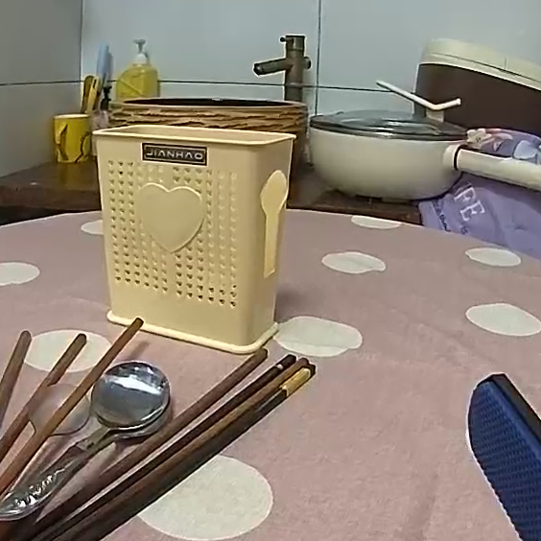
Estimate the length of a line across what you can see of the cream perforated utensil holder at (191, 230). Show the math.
True size ≈ 16.3 cm
Edges: (178, 338), (194, 127)
Size in pixels = √((194 - 178)² + (338 - 127)²) = 212 px
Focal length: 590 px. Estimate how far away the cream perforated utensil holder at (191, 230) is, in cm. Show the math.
Distance = focal length × true size / size in pixels = 590 × 16.3 / 212 = 45.4 cm
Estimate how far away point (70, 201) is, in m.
1.012
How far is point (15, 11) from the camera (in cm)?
111.5
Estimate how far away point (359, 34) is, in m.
1.310
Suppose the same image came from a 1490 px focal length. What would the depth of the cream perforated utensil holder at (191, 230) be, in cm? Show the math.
Distance = focal length × true size / size in pixels = 1490 × 16.3 / 212 = 114.6 cm
